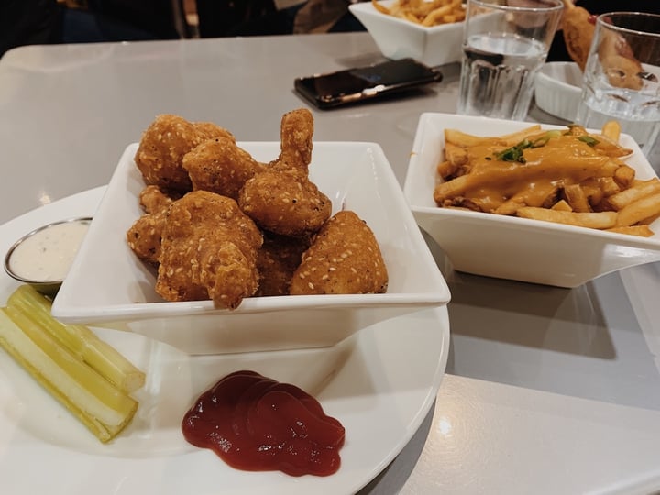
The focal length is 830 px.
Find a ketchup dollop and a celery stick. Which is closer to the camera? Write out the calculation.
Ketchup dollop: at (264, 427), depth ≈ 34.1 cm
Celery stick: at (78, 340), depth ≈ 38.3 cm
Depths: 34.1 < 38.3
Closer: ketchup dollop
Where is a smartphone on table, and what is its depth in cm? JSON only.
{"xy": [366, 82], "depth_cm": 72.7}
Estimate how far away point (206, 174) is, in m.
0.383
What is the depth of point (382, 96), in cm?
71.8
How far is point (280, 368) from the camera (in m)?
0.383
